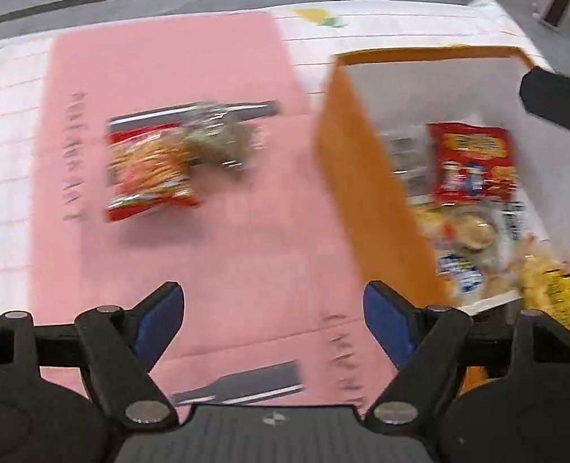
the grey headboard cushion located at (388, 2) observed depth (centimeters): not in frame
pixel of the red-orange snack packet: (150, 174)
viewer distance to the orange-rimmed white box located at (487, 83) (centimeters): 39.0
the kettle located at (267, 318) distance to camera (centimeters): not in view
